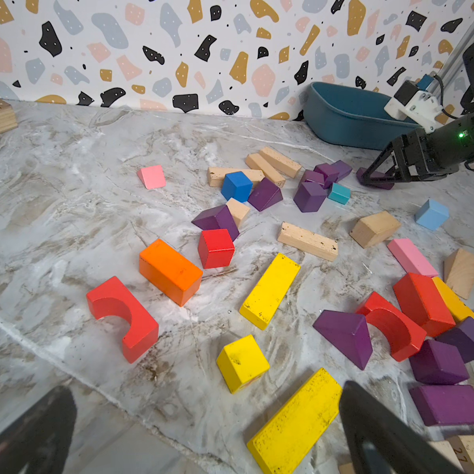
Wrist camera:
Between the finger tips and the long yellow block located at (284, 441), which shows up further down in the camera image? The long yellow block located at (284, 441) is further down in the camera image.
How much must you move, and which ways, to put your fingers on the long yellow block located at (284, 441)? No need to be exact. 54 mm right, 111 mm down and 45 mm forward from the fingertips.
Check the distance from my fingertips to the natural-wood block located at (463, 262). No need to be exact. Roughly 429 mm.
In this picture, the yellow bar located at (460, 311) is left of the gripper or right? Hmm, right.
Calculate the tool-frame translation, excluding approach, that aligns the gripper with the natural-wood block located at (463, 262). The alignment correction needed for the natural-wood block located at (463, 262) in the tool frame is 341 mm right and 91 mm down.
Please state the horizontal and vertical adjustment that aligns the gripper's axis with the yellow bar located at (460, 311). To center the yellow bar located at (460, 311) on the tool axis, the gripper moves 288 mm right and 111 mm down.
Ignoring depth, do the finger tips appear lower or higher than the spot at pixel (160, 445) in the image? The finger tips are higher in the image.
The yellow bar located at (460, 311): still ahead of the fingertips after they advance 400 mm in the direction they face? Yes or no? No
